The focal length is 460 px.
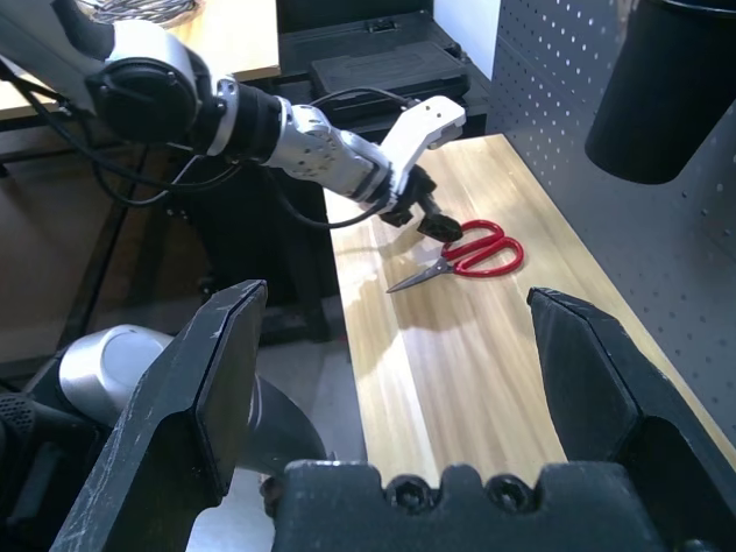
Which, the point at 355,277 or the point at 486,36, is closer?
the point at 355,277

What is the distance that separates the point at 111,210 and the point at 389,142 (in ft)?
4.848

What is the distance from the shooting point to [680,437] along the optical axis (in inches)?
2.86

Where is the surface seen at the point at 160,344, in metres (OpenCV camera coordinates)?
(-0.195, 0.064, 0.430)

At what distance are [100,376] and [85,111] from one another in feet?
0.696

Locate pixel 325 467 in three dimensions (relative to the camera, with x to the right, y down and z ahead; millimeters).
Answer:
(-6, 26, 61)

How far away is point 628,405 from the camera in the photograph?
7.9cm

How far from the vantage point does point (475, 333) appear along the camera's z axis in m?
0.469

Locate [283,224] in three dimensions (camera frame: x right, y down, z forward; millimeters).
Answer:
(-166, -101, 909)

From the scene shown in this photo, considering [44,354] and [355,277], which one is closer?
[355,277]

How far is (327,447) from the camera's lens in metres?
1.021

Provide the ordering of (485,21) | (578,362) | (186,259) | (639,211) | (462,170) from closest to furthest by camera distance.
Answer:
(578,362) < (639,211) < (462,170) < (485,21) < (186,259)

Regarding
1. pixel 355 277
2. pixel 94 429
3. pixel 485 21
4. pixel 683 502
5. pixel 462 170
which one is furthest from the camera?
pixel 485 21

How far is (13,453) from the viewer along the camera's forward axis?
0.259 m

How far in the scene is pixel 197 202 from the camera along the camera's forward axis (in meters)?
1.011

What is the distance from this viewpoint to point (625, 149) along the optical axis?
0.937 ft

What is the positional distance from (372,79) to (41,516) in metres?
0.965

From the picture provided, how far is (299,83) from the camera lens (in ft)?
3.849

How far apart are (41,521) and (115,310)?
3.808ft

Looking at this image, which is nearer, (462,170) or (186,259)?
(462,170)

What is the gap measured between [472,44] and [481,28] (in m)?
0.085

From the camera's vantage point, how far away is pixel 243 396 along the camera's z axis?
0.105 meters

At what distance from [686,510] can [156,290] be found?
4.776ft
